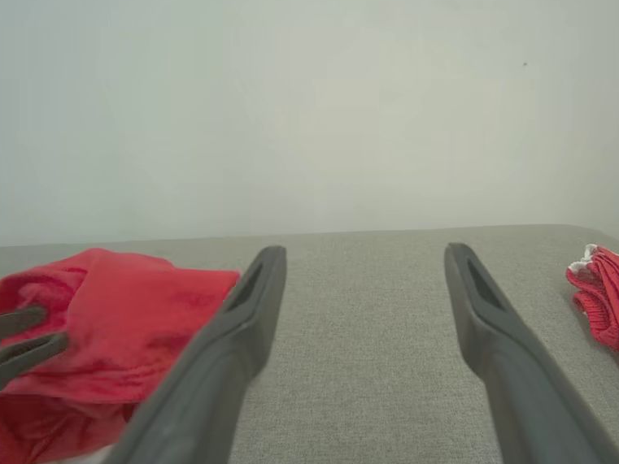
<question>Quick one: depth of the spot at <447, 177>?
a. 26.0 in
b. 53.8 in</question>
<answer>a.</answer>
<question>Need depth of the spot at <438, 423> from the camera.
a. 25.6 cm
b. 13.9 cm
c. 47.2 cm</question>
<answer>a.</answer>
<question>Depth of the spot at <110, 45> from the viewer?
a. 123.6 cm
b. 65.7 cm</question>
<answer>b.</answer>
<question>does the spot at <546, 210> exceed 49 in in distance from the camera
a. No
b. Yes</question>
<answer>a.</answer>
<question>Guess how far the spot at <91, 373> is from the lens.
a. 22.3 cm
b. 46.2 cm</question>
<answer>a.</answer>
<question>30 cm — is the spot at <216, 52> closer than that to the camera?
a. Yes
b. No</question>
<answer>b.</answer>
